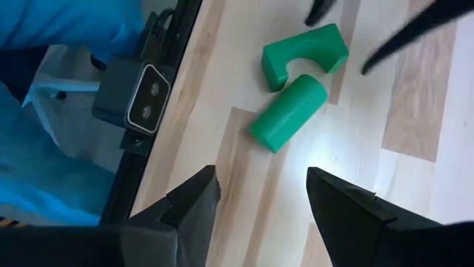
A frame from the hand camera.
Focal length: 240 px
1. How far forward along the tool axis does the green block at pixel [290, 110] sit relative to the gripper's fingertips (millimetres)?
78
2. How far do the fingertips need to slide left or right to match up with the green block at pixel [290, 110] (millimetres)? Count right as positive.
27
